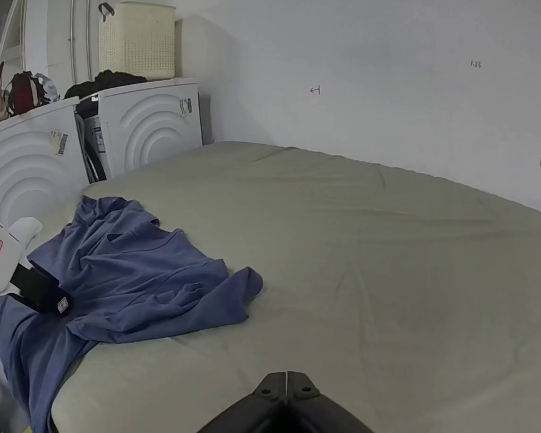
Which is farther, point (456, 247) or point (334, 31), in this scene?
point (334, 31)

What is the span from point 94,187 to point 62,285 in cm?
57.8

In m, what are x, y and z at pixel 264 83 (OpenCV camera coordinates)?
(-0.038, -0.663, 1.246)

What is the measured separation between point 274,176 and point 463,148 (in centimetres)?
75.3

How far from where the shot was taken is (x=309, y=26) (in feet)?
3.317

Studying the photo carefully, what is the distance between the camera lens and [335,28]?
959 millimetres

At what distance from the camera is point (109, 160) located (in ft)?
3.205

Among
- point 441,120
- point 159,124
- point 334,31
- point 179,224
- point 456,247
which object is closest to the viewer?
point 456,247

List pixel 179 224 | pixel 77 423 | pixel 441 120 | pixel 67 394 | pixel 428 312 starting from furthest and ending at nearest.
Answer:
pixel 441 120, pixel 179 224, pixel 428 312, pixel 67 394, pixel 77 423

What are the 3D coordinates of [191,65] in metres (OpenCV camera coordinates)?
(-0.480, -0.923, 1.439)

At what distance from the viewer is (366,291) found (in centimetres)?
33.0

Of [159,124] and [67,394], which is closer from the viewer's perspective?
[67,394]

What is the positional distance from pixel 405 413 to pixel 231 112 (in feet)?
4.892

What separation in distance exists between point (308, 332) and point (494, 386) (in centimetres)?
22.8

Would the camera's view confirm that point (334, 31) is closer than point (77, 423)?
No

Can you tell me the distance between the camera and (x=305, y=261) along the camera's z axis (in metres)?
0.399

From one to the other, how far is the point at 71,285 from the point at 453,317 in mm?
571

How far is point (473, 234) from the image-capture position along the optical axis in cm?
46.0

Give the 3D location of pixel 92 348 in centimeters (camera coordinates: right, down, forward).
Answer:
(-22.8, 15.4, 26.0)

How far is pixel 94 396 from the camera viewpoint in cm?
20.4

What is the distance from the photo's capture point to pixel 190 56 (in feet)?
4.644

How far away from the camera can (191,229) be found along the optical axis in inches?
19.73

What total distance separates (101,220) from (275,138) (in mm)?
971
